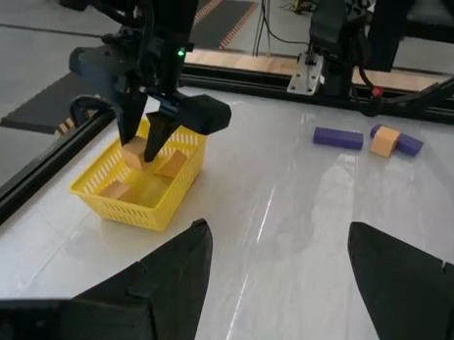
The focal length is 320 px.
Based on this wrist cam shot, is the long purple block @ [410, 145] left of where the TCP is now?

No

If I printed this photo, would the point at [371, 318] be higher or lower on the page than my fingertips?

In the photo, the point at [371, 318] appears lower than the fingertips.

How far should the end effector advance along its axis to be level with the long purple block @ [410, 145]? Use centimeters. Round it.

That'd be 38 centimetres.

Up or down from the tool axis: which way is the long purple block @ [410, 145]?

Shift down.

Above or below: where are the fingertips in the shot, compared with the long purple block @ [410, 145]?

In the shot, the fingertips are below the long purple block @ [410, 145].

